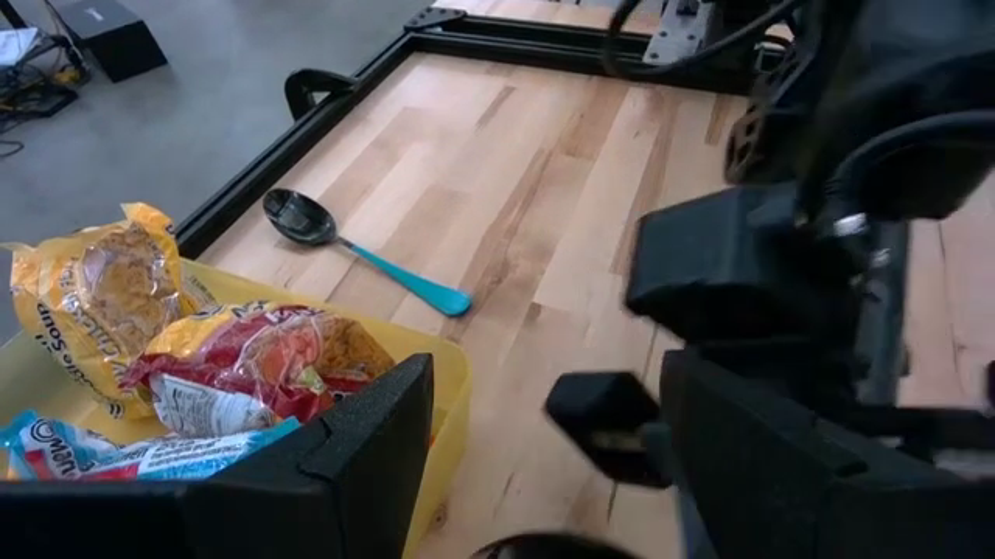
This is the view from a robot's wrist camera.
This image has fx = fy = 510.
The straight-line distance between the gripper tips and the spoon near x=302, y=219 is three hundred forty-seven millimetres.
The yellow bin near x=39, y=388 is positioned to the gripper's left.
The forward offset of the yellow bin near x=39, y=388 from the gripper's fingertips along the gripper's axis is one hundred fifty-six millimetres.
